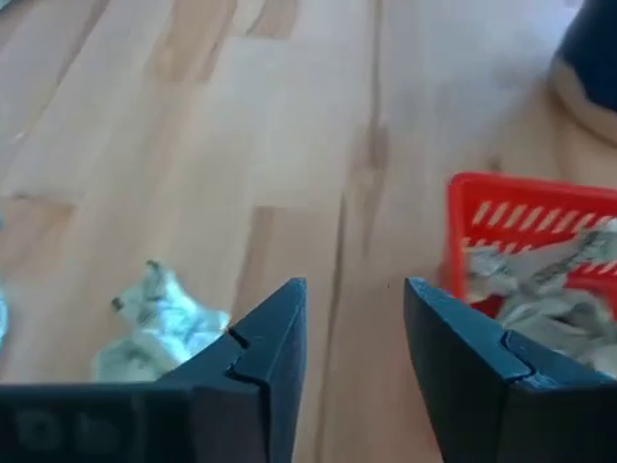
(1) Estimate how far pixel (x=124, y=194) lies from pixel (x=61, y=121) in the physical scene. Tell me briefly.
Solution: Approximately 0.066 m.
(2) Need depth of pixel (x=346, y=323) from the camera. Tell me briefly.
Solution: Estimated at 0.187 m.
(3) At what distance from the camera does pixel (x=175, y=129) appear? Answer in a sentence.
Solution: Pixel (x=175, y=129) sits about 0.238 m away.
